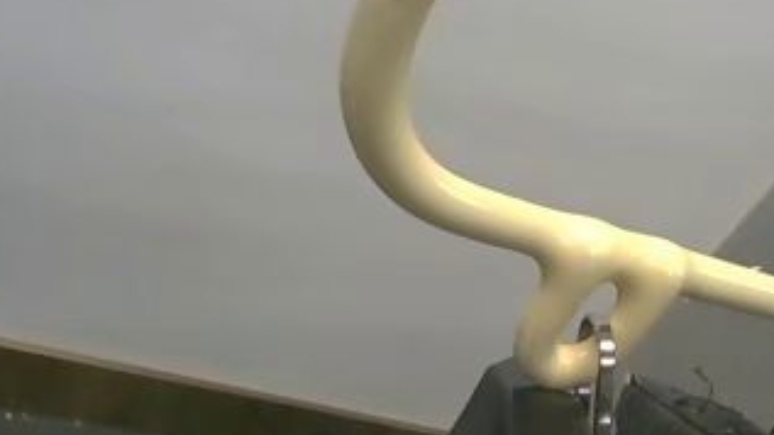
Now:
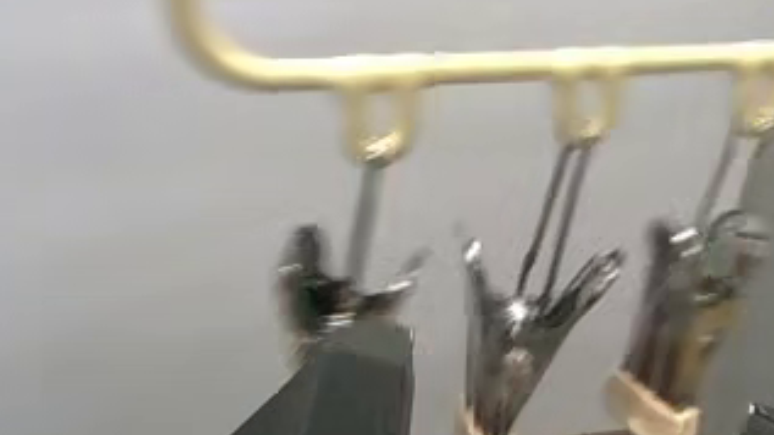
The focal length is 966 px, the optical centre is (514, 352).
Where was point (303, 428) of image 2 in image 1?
on the gripper
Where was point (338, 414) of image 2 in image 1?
on the gripper
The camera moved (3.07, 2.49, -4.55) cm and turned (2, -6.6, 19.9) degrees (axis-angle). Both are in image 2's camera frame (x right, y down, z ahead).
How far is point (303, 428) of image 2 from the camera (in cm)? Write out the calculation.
Same point in image 1: it moves with the camera, so can't triangulate
Estimated depth ≈ 7.6 cm
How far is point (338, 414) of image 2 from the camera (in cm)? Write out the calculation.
Same point in image 1: it moves with the camera, so can't triangulate
Estimated depth ≈ 7.9 cm
